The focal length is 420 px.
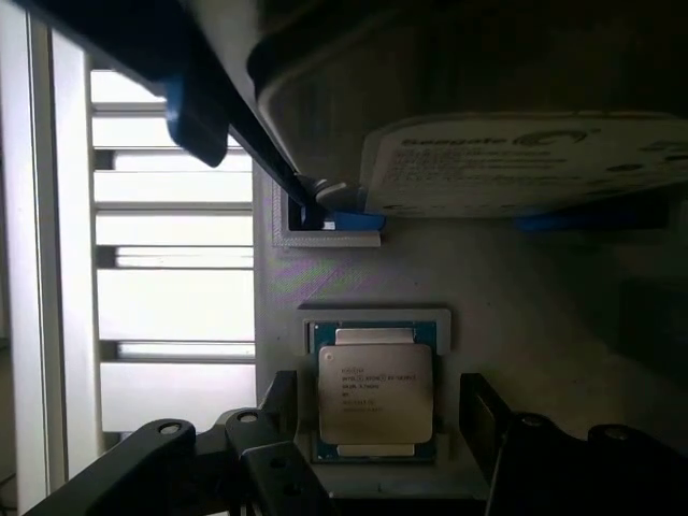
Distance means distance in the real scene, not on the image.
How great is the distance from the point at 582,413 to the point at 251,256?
14.6cm

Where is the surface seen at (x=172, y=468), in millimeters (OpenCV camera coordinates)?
(-35, 43, 87)

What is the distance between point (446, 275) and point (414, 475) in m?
0.081

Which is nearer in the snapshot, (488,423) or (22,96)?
(488,423)

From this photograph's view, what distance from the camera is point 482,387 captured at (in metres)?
0.131

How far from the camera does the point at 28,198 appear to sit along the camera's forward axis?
0.171m

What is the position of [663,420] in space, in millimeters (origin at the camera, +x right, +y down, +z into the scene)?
(126, 62, 164)

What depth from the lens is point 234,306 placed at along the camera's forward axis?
17.4cm

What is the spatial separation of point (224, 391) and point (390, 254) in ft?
0.294

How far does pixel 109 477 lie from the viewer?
0.251 ft

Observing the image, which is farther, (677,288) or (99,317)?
(99,317)

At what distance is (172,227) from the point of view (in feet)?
0.569

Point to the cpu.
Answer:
[375, 393]

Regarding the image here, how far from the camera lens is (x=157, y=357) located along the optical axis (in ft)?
0.585

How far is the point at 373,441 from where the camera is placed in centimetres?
15.4

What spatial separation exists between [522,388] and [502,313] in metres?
0.031

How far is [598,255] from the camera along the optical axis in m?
0.163

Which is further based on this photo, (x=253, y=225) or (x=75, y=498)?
(x=253, y=225)
